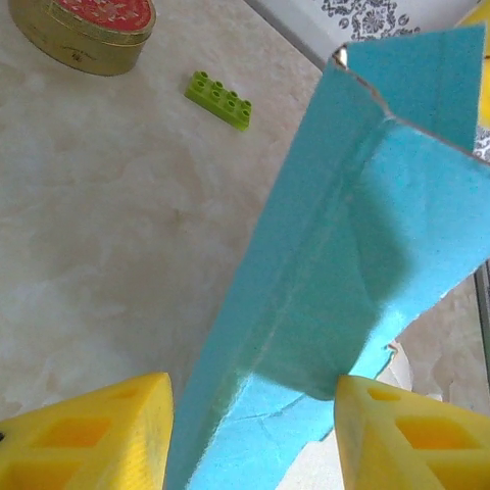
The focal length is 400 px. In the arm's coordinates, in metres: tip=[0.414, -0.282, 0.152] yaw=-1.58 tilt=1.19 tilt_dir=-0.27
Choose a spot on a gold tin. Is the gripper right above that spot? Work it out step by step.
Gold tin: at (95, 36)
Going straight down, the gripper lands at: (253, 394)
Offset right in the picture ≈ -0.074 m
Offset up in the picture ≈ 0.254 m
Picture right, in the arm's axes = (cos(yaw), sin(yaw)) = (cos(-1.58), sin(-1.58)) = (-0.009, -1.000)
Picture up, in the arm's axes = (-sin(yaw), cos(yaw)) = (1.000, -0.009)
Move = offset right × picture right + offset up × picture up = -0.074 × (-0.009, -1.000) + 0.254 × (1.000, -0.009) = (0.255, 0.072) m
Goal = tip + move = (0.414, -0.282) + (0.255, 0.072) = (0.669, -0.210) m
Length of the move = √(0.255² + 0.072²) = 0.265 m
Lined up (within 0.02 m)? 0.265 ≥ 0.02, so no
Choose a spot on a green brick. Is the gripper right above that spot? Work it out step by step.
Green brick: at (206, 91)
Going straight down, the gripper lands at: (253, 394)
Offset right in the picture ≈ 0.021 m, ignoring height (the point only appears left of the landing spot because of the viewpoint)
Offset up in the picture ≈ 0.302 m
Picture right, in the arm's axes = (cos(yaw), sin(yaw)) = (cos(-1.58), sin(-1.58)) = (-0.009, -1.000)
Picture up, in the arm's axes = (-sin(yaw), cos(yaw)) = (1.000, -0.009)
Move = offset right × picture right + offset up × picture up = 0.021 × (-0.009, -1.000) + 0.302 × (1.000, -0.009) = (0.302, -0.024) m
Goal = tip + move = (0.414, -0.282) + (0.302, -0.024) = (0.716, -0.306) m
Length of the move = √(0.302² + (-0.024)²) = 0.303 m
Lined up (within 0.02 m)? 0.303 ≥ 0.02, so no
